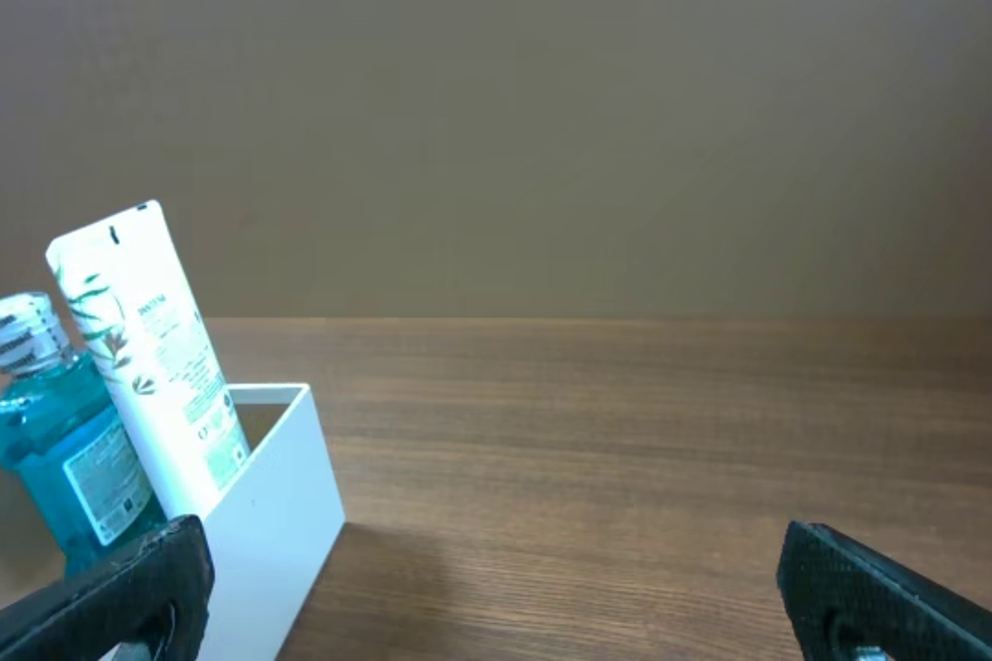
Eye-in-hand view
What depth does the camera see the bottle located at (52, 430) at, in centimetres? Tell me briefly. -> Around 28.5 cm.
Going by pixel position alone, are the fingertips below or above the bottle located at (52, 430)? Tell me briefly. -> The fingertips appear below the bottle located at (52, 430) in the photo.
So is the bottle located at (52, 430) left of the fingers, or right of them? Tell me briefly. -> Left, I think.
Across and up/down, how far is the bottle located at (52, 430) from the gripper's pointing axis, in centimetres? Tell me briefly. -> It's 22.3 cm left and 9.2 cm down.
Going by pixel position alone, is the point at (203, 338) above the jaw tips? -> Yes.
